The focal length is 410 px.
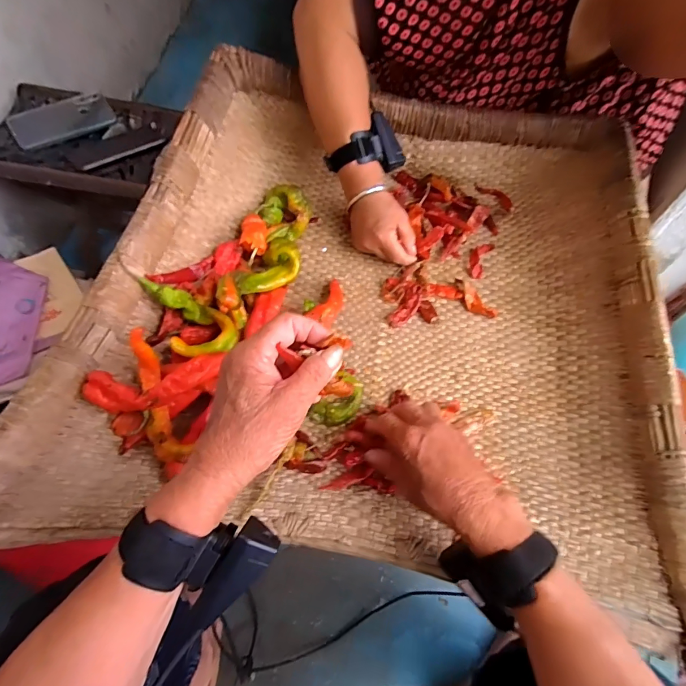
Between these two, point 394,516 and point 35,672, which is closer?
point 35,672

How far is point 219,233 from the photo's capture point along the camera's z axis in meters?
0.549

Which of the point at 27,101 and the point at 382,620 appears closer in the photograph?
the point at 382,620

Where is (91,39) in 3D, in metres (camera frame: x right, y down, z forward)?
(-0.626, -0.755, 1.106)

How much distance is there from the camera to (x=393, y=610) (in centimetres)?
67.7

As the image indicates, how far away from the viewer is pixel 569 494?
1.389ft

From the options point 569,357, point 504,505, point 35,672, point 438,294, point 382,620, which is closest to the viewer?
point 35,672

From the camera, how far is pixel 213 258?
0.522m

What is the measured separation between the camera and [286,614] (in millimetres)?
674

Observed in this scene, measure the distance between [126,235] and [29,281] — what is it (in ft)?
1.425

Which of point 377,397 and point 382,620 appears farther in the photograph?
point 382,620

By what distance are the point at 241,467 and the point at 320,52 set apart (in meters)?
0.490

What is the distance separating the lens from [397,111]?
58.4 cm

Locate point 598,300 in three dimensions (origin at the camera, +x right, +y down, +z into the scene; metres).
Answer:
(0.324, -0.052, 0.509)

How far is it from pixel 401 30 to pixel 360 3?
2.13 inches

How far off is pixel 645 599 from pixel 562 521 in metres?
0.090

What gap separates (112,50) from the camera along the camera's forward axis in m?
1.199

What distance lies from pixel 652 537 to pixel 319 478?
0.334 metres

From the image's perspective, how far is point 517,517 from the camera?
309mm

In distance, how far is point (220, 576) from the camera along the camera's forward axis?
0.263m

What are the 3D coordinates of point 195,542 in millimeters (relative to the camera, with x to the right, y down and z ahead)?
(-89, 123, 248)

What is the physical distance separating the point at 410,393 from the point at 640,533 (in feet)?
0.882

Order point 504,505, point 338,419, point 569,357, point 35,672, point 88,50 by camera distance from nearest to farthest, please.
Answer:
point 35,672 → point 504,505 → point 338,419 → point 569,357 → point 88,50
